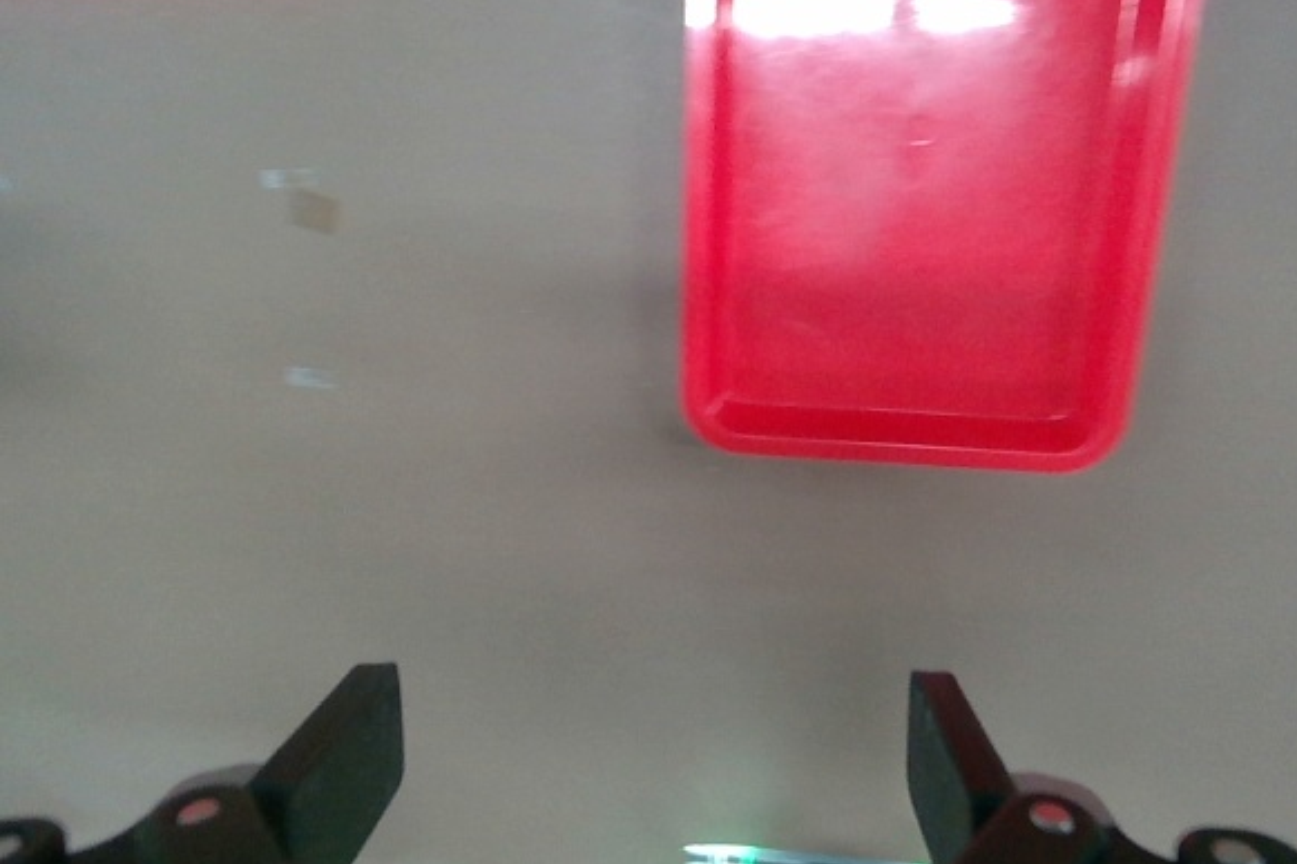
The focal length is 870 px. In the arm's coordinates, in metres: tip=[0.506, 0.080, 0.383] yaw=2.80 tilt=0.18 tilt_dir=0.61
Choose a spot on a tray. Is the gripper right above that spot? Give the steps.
Tray: pixel (940, 41)
Going straight down, the gripper lands at: (759, 311)
Gap right in the image ≈ 0.102 m
Gap up in the image ≈ 0.154 m
Image right, in the arm's axes = (cos(yaw), sin(yaw)) = (cos(2.80), sin(2.80)) = (-0.942, 0.335)
Image up, in the arm's axes = (-sin(yaw), cos(yaw)) = (-0.335, -0.942)
Move = gap right × image right + gap up × image up = 0.102 × (-0.942, 0.335) + 0.154 × (-0.335, -0.942) = (-0.148, -0.111) m
Target = tip + move = (0.506, 0.080) + (-0.148, -0.111) = (0.358, -0.031) m
Distance to move = √((-0.148)² + (-0.111)²) = 0.185 m
Lined up (within 0.02 m)? 0.185 ≥ 0.02, so no
